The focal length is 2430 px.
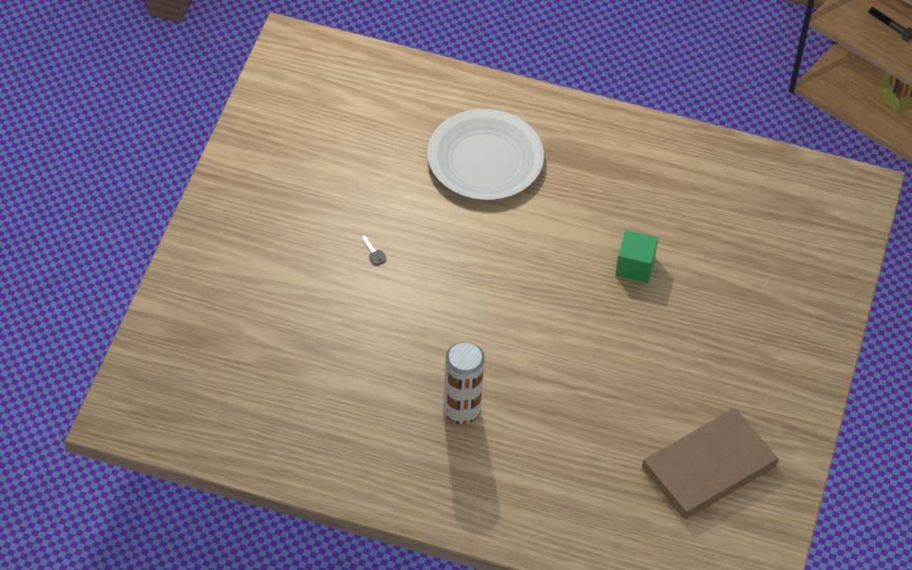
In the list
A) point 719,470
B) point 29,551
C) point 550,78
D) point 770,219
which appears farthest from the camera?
point 550,78

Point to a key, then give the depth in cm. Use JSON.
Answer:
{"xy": [375, 254], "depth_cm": 354.5}

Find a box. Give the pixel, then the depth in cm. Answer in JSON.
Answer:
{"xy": [710, 463], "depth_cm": 332.9}

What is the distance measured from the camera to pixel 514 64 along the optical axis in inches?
197.13

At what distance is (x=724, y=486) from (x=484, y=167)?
2.126ft

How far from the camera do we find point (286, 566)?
430.1cm

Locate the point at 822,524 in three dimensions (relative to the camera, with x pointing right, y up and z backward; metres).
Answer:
(0.662, -0.432, -4.386)

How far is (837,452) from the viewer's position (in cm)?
447.6

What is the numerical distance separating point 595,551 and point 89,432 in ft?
2.349

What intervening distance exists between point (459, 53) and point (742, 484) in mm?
1891

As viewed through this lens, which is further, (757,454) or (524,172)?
(524,172)

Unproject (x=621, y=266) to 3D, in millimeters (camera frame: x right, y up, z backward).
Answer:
(240, 26, -3516)

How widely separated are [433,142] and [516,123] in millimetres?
133

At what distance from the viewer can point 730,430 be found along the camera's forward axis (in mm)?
3362

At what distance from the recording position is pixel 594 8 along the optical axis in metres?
5.106

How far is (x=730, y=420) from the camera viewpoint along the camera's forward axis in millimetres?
3371

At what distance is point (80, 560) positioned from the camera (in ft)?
14.092

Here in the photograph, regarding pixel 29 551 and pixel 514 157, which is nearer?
pixel 514 157

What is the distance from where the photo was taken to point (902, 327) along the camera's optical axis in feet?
15.247
